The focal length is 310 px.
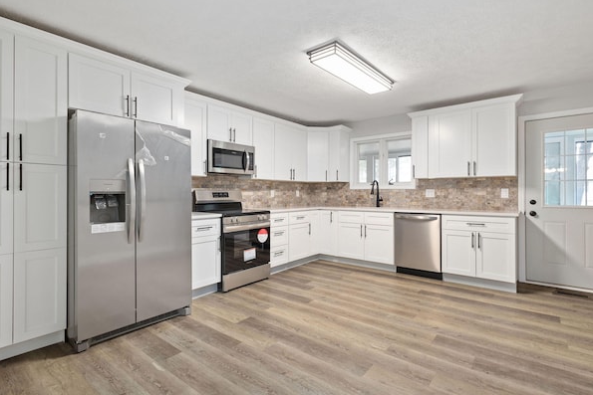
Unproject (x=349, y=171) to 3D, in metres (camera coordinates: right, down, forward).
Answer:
(0.92, -0.46, 5.51)

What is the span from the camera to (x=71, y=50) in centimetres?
241

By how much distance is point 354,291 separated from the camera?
3.64 m

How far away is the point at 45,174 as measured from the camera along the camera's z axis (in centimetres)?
228

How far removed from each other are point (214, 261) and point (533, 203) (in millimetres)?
3946

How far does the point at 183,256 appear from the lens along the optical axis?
9.57ft

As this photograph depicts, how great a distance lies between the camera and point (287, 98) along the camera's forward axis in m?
4.11

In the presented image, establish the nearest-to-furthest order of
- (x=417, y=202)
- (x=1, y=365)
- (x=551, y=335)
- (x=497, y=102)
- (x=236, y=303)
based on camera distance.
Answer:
1. (x=1, y=365)
2. (x=551, y=335)
3. (x=236, y=303)
4. (x=497, y=102)
5. (x=417, y=202)

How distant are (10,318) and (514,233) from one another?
4683 mm

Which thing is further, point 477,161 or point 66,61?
point 477,161

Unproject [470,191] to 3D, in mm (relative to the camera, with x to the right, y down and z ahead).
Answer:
(2434, -86, 4407)

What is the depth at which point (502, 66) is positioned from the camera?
308 cm

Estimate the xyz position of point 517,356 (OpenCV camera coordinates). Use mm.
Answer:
(1539, 1109, 2215)

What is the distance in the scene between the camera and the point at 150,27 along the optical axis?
7.64ft

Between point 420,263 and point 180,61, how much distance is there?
3714mm

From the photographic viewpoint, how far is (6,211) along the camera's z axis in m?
2.12

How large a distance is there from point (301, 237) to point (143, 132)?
2809mm

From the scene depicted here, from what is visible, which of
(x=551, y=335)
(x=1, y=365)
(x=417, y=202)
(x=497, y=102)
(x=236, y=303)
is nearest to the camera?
(x=1, y=365)

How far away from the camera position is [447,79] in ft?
11.3

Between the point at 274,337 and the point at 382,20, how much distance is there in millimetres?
2527

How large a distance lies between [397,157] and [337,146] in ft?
3.24

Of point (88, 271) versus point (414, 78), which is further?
point (414, 78)

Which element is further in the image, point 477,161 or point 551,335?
point 477,161
